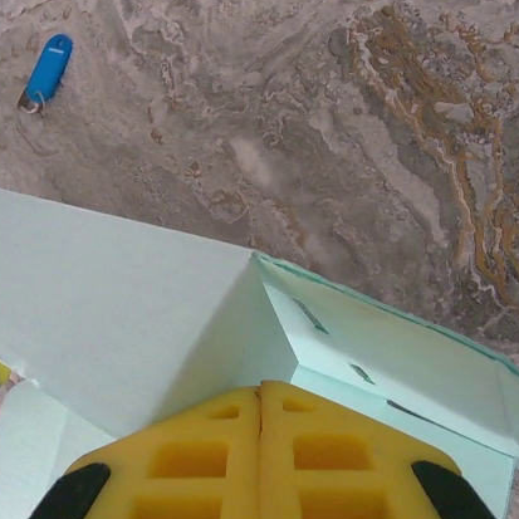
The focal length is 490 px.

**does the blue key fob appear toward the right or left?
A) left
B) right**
A) left

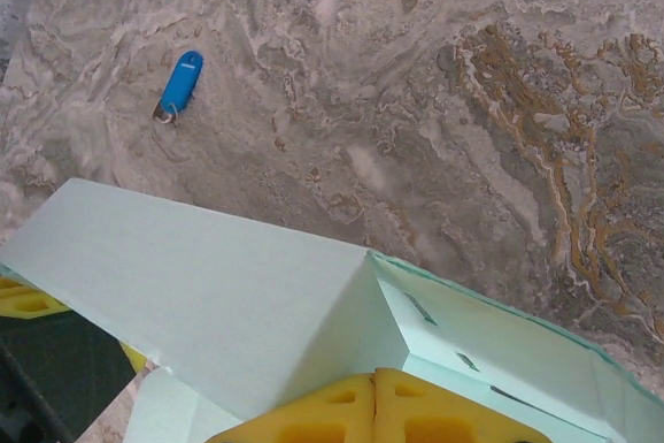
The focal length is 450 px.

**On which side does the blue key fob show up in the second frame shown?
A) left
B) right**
A) left

